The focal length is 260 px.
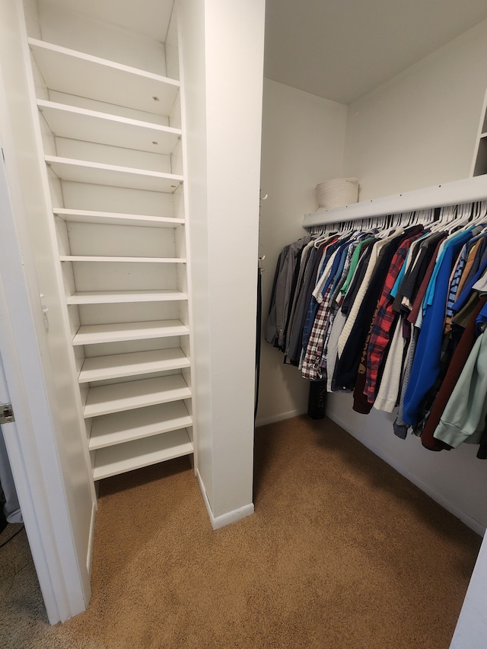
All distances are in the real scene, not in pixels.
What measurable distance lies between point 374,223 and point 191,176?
1171mm

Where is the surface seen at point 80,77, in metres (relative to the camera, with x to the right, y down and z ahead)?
(-0.74, -1.12, 1.18)

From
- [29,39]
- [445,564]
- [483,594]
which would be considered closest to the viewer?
[483,594]

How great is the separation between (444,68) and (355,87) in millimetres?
540

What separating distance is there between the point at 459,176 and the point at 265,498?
7.08 ft

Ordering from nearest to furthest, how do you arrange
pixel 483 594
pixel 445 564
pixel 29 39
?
1. pixel 483 594
2. pixel 29 39
3. pixel 445 564

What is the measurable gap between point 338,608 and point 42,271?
1828 mm

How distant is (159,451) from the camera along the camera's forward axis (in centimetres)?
165

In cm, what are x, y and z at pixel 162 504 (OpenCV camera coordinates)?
(-48, 107, 155)

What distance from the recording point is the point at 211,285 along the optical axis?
3.69 ft

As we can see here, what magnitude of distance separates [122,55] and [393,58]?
60.1 inches

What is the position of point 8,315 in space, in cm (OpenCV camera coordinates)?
(-71, -3, 79)

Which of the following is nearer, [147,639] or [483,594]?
[483,594]

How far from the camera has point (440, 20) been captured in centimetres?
128

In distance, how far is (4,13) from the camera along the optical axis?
82cm

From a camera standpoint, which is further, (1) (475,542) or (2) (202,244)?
(1) (475,542)

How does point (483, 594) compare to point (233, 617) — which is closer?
point (483, 594)

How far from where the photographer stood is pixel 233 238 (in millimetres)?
1116

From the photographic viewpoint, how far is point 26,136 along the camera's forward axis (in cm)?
94

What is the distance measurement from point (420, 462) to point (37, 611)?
6.87 feet

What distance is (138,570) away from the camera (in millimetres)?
1221

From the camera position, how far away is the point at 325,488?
5.52 feet

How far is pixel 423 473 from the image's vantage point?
166 cm
